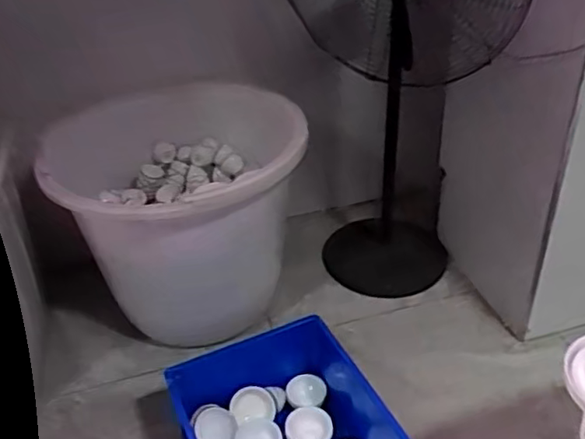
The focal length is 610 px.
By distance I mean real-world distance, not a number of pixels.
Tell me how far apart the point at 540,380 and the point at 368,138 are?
875 mm

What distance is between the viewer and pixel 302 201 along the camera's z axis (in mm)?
2298

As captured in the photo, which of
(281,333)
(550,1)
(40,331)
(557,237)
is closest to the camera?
(550,1)

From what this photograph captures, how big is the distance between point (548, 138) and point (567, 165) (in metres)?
0.082

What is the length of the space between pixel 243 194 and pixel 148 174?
580mm

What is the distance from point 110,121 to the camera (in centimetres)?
182.5

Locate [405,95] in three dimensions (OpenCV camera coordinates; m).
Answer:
(0.317, -0.347, 1.697)

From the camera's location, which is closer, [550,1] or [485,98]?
[550,1]

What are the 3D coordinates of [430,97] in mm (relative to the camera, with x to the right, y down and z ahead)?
(386, -340, 1694)

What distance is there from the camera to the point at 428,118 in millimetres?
1789

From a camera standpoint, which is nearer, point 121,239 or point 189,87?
point 121,239

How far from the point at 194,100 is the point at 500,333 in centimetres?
115.7

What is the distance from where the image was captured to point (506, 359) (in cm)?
172.2

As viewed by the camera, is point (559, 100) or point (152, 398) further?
point (152, 398)

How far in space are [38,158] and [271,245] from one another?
0.723m

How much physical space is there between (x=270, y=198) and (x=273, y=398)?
0.516 metres

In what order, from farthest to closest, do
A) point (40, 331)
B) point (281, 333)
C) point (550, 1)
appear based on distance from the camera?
1. point (40, 331)
2. point (281, 333)
3. point (550, 1)

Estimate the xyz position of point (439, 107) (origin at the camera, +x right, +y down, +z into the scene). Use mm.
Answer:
(418, -320, 1728)

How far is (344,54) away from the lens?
1711 millimetres

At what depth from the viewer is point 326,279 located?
202.4 cm

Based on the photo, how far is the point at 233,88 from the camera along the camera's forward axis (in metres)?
1.824

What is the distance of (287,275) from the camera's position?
6.690 ft

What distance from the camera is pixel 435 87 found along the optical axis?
5.376 feet
